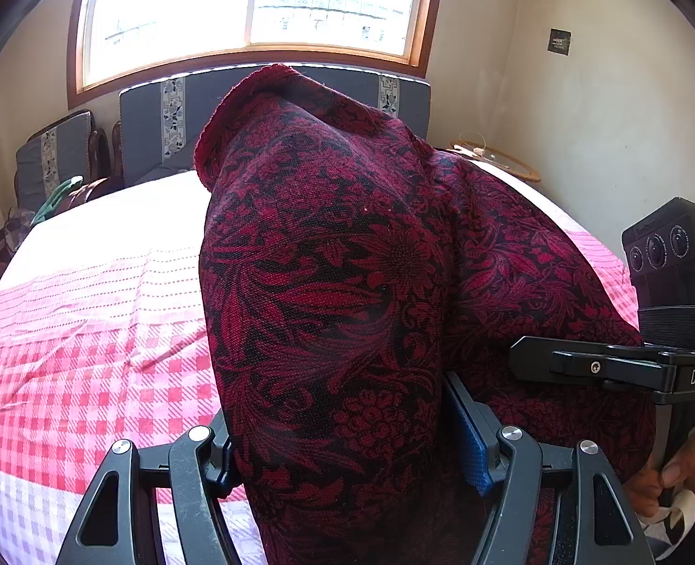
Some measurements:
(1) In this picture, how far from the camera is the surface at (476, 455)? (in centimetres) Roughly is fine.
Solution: 7 centimetres.
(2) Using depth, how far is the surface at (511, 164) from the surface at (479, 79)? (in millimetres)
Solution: 697 millimetres.
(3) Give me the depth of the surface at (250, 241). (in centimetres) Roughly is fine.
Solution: 8 centimetres.
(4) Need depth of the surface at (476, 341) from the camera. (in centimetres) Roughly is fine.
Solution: 11 centimetres.
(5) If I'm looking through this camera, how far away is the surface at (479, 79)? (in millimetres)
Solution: 1428 millimetres.
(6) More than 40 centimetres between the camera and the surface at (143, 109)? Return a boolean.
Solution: True
